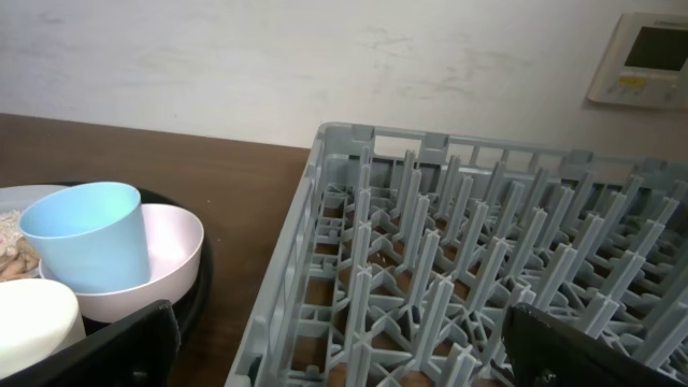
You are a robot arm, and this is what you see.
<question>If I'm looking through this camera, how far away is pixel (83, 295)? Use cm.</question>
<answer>23.3 centimeters</answer>
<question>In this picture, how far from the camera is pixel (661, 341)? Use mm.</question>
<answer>243 millimeters</answer>
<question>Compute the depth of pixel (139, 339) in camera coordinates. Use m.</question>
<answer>0.077 meters</answer>
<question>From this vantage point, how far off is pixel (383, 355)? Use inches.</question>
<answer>10.0 inches</answer>
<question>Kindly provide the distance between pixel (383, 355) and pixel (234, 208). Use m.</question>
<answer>0.276 meters</answer>
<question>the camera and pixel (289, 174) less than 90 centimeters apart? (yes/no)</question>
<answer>yes</answer>
